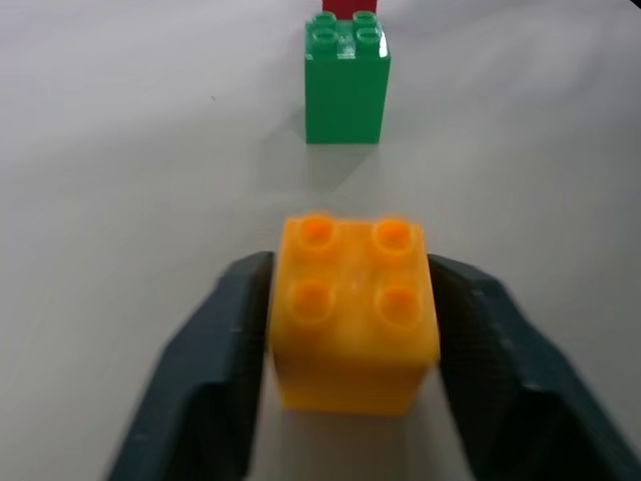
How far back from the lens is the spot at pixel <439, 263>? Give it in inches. 3.5 in.
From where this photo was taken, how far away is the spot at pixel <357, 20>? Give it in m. 0.152 m.
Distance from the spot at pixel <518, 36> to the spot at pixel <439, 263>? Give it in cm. 19.8 cm.
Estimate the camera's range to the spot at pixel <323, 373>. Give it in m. 0.080 m.
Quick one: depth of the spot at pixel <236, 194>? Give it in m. 0.144 m.
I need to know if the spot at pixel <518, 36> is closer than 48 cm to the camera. Yep.
